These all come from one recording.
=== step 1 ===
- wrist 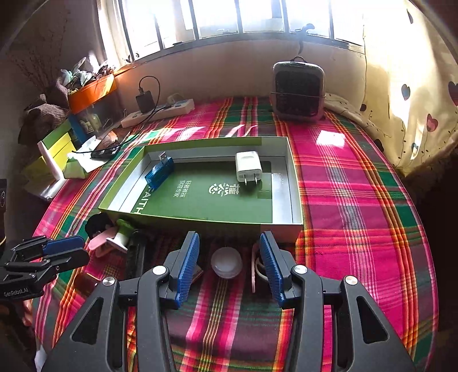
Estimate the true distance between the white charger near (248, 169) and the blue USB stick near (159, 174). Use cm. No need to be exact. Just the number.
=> 13
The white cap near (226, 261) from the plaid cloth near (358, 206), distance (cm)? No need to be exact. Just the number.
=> 18
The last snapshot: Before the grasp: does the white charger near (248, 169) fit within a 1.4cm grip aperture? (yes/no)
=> no
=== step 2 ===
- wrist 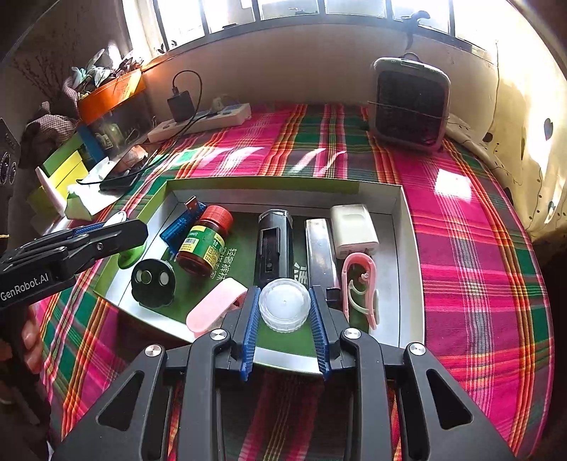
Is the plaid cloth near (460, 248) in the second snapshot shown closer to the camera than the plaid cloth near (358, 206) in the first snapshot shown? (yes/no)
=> yes
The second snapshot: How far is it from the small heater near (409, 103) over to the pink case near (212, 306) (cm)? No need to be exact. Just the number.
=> 32
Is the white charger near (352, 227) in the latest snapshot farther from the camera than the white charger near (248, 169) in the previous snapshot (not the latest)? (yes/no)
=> no
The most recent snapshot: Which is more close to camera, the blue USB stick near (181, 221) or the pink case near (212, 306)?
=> pink case
